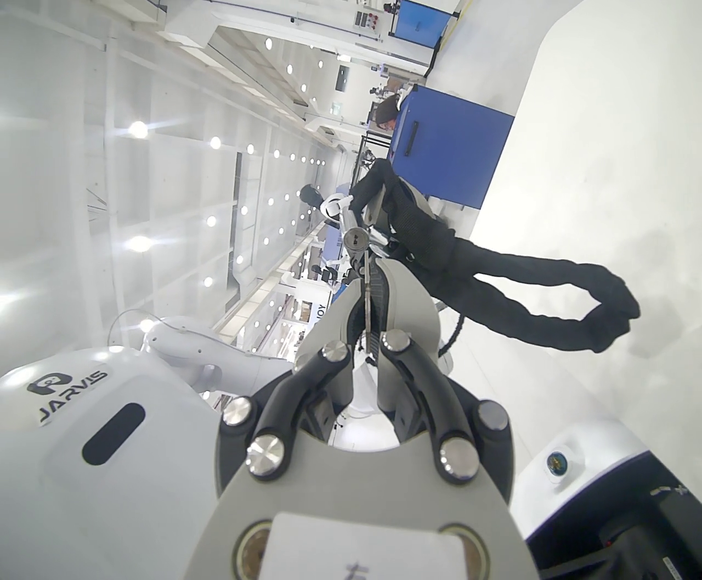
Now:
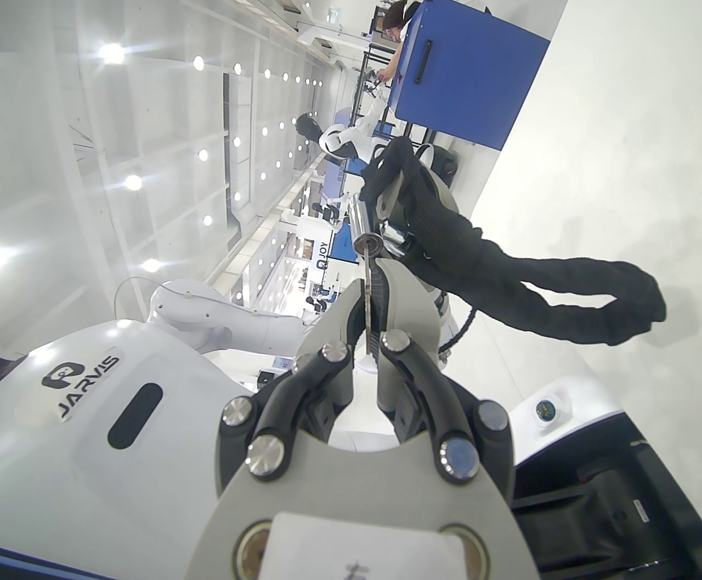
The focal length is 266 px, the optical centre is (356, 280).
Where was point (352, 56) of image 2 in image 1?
[352, 141]
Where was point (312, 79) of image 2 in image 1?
[316, 159]
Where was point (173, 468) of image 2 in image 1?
[145, 495]
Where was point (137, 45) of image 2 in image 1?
[159, 122]
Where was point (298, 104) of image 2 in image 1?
[302, 180]
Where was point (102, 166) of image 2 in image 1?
[112, 227]
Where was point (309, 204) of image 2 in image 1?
[308, 267]
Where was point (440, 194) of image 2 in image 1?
[416, 200]
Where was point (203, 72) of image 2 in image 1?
[218, 151]
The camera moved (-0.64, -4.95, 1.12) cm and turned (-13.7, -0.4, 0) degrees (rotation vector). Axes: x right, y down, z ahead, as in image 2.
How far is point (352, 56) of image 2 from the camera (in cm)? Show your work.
Same point in image 1: (352, 141)
Lens distortion: too large to triangulate
Depth ≈ 549.7 cm
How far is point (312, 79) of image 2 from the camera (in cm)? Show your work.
Same point in image 1: (316, 159)
Lens distortion: too large to triangulate
Depth ≈ 589.9 cm
